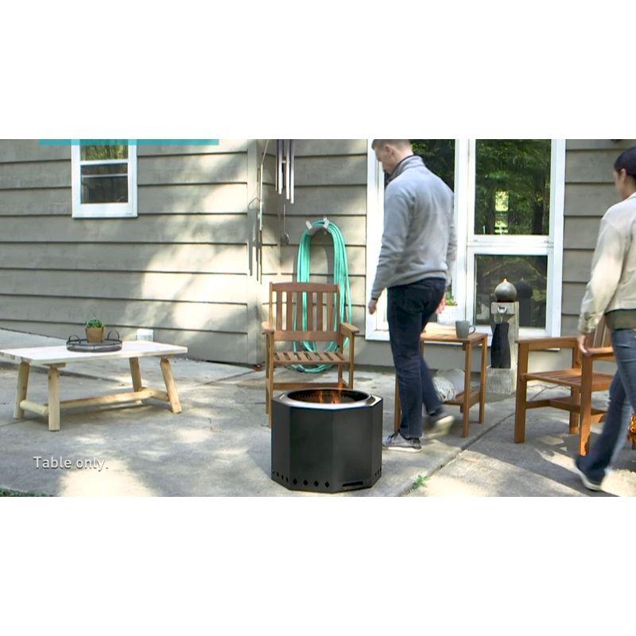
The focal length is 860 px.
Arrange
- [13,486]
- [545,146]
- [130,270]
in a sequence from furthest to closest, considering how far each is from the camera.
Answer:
[130,270]
[545,146]
[13,486]

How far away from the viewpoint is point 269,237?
277 inches

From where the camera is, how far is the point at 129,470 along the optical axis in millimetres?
4023

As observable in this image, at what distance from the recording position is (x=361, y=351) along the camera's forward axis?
6.91 m

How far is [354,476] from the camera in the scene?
3.70 meters

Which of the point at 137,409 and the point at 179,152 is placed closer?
the point at 137,409

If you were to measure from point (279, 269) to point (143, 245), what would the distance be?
48.7 inches

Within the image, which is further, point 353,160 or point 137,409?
point 353,160

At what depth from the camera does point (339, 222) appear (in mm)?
6887

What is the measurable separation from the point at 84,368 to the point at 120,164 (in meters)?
1.96

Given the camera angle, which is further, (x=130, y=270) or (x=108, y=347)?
(x=130, y=270)

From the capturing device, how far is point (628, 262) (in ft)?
11.1

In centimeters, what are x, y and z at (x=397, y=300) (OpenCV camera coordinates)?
(39, -8, 422)

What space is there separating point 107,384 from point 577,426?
3.29m

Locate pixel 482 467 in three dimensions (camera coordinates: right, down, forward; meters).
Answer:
(0.78, 0.71, 4.09)

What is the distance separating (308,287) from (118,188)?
283cm

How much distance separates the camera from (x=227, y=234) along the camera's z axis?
7043mm

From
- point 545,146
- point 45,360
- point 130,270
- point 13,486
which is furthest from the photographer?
point 130,270

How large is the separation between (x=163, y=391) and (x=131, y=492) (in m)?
1.75

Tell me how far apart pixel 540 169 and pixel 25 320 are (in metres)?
4.92

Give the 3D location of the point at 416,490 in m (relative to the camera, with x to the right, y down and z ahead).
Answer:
(0.43, 0.75, 3.76)

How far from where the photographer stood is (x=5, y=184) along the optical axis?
8.15 meters

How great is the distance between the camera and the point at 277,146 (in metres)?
6.72
